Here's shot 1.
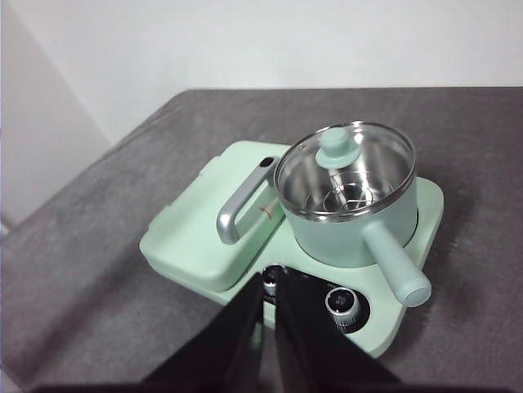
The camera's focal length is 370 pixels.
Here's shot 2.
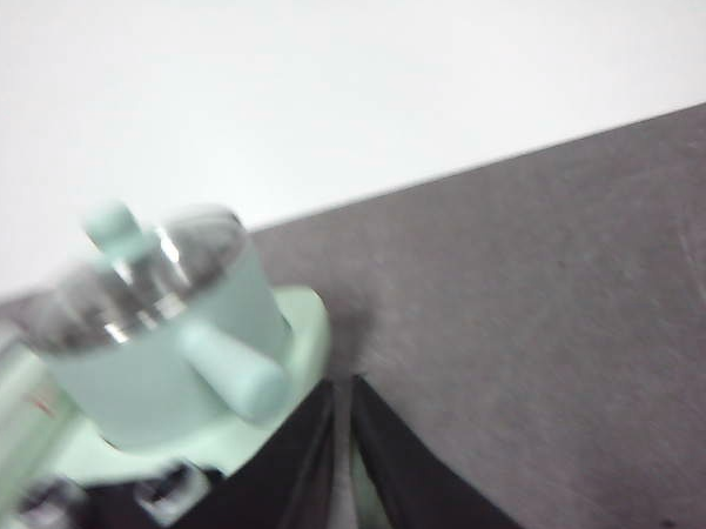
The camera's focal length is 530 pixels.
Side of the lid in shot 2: left.
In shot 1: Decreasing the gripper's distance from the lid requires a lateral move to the right.
